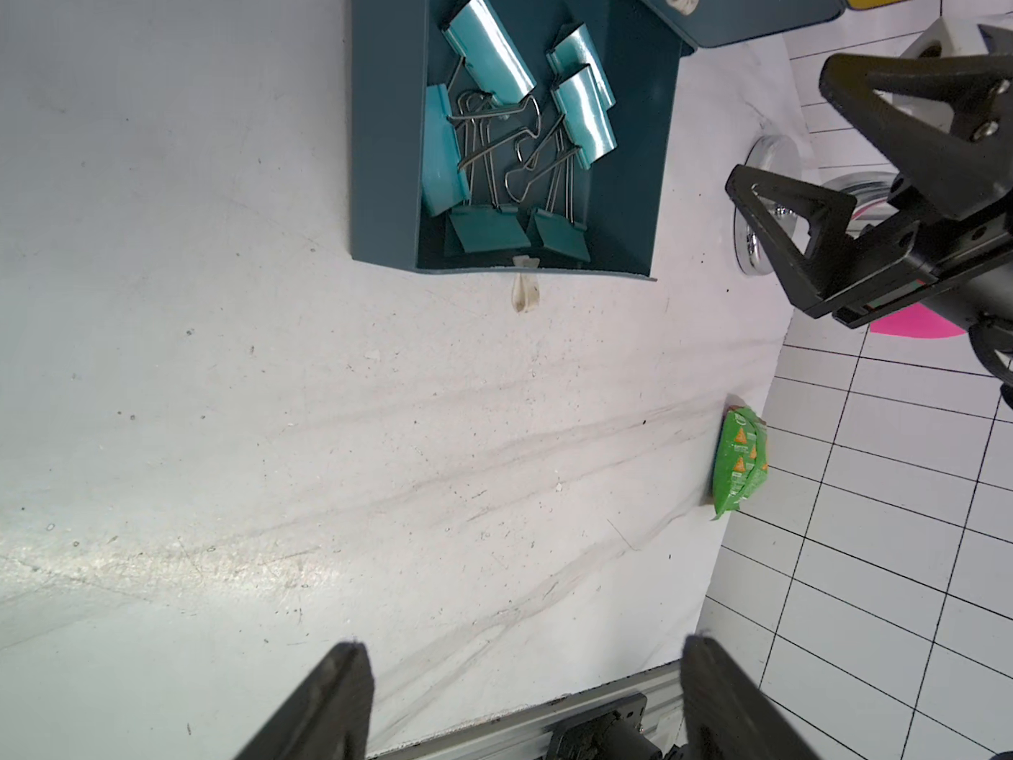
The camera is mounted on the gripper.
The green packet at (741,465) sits 63 cm from the camera.
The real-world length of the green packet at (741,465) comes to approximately 14 cm.
